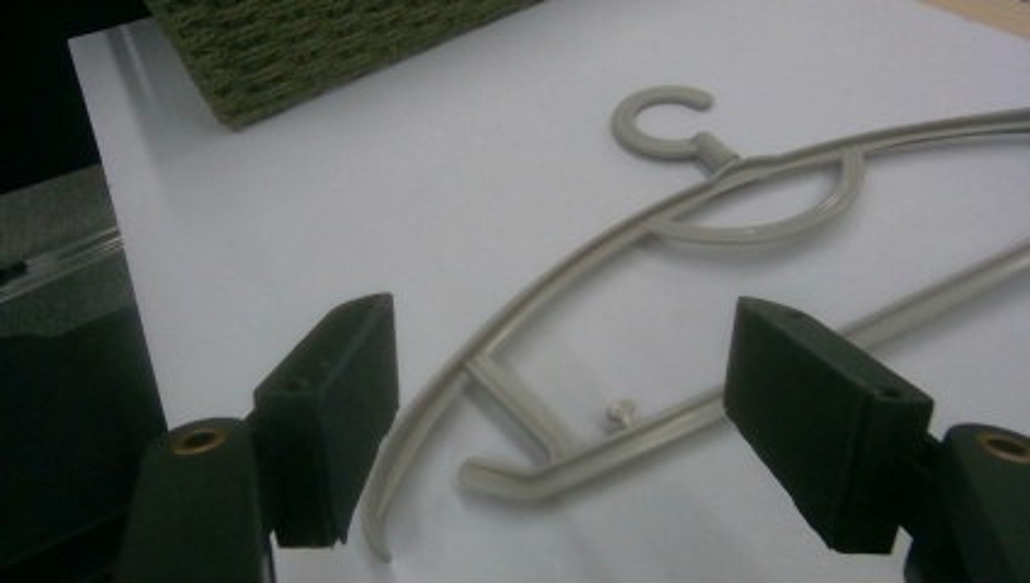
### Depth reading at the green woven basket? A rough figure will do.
305 mm

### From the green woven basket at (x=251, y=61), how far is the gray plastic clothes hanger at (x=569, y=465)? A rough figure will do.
286 mm

